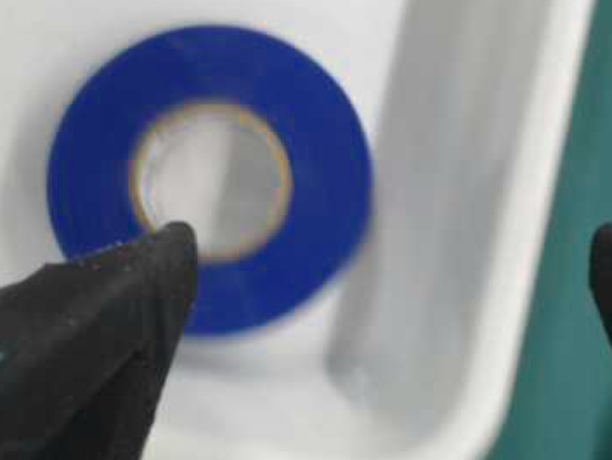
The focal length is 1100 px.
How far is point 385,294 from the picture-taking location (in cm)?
27.3

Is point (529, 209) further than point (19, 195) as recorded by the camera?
No

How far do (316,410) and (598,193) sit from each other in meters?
0.09

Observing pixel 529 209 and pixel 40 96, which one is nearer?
pixel 529 209

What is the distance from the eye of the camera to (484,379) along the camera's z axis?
0.23 metres

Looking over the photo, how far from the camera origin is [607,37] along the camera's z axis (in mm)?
275

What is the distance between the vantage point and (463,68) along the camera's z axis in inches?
10.75

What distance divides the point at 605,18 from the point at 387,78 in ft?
0.19

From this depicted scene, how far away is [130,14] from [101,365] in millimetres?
168

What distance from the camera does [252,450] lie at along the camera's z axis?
23.5 cm

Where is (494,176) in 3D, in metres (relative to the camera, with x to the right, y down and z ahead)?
(0.042, -0.012, 0.242)

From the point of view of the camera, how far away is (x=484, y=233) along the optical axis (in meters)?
0.24

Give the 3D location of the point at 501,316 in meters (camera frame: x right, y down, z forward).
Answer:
(0.042, 0.018, 0.233)

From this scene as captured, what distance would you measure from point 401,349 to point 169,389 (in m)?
0.06

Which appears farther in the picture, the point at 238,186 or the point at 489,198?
the point at 238,186

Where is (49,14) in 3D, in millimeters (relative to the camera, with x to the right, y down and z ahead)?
(-65, -54, 280)

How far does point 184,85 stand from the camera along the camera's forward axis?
0.26 meters

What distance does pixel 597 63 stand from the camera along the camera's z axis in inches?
10.82

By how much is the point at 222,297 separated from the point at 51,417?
0.466 ft

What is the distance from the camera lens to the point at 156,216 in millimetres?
265

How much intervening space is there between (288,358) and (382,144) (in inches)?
2.27
